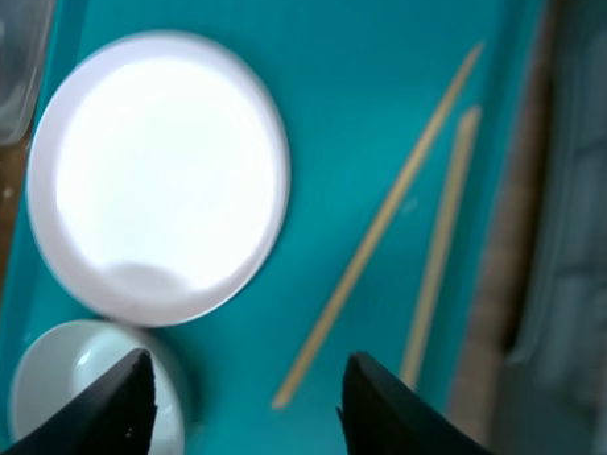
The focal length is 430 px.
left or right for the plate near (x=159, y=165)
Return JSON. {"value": "left"}
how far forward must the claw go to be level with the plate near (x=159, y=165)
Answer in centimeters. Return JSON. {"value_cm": 19.1}
